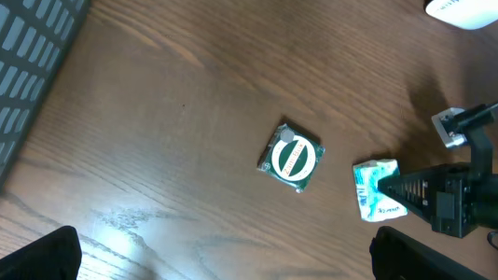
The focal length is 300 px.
Input: Quick sanity check: is the green packet closer than 49 centimeters to the end effector tips?
A: Yes
B: No
Output: A
Input: Which side of the fingers is the grey slatted basket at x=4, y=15 on, and how far over?
A: right by 15.4 centimeters
B: left by 15.4 centimeters
Output: B
Input: In the camera on the hand, the grey slatted basket is how much up or down from the gripper center line?
A: down by 5.7 centimeters
B: up by 5.7 centimeters
Output: B
Input: How far must the end effector move forward until its tips are level with the grey slatted basket?
A: 15.5 centimeters
B: 28.2 centimeters
Output: A
